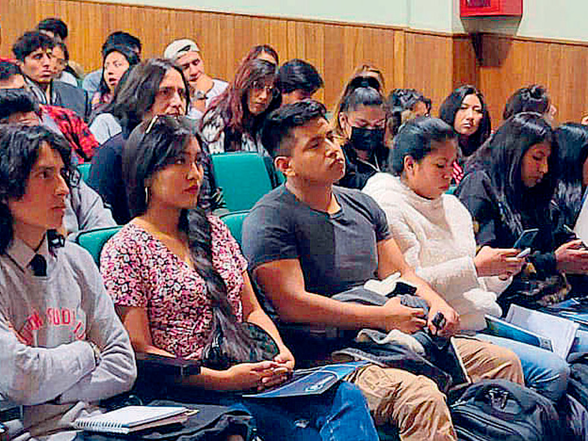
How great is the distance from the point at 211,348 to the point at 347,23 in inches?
220

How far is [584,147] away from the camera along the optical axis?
4190 millimetres

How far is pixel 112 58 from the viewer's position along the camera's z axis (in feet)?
21.1

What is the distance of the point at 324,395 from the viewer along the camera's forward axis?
9.02 ft

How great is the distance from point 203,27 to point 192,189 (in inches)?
253

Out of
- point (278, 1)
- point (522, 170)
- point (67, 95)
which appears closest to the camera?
point (522, 170)

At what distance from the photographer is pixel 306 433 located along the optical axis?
273 centimetres

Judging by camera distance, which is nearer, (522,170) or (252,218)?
(252,218)

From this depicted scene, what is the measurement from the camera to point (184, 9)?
9126mm

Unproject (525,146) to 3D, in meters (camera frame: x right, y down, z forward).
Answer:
(0.79, -0.25, 3.81)

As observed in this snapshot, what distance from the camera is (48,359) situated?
2.36m

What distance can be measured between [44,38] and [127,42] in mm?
1586

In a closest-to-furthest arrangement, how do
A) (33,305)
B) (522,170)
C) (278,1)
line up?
(33,305)
(522,170)
(278,1)

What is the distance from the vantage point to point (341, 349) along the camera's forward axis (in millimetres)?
3047

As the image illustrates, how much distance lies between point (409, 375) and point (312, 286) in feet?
1.30

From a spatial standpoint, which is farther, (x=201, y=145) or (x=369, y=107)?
(x=369, y=107)

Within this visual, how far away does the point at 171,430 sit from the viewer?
242 centimetres

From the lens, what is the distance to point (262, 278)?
119 inches

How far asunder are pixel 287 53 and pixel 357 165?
13.6 feet

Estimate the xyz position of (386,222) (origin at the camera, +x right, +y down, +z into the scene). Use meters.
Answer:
(0.28, 0.01, 3.33)

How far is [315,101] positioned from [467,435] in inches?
41.7

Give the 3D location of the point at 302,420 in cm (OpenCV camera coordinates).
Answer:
(2, 49, 275)

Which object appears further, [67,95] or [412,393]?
[67,95]
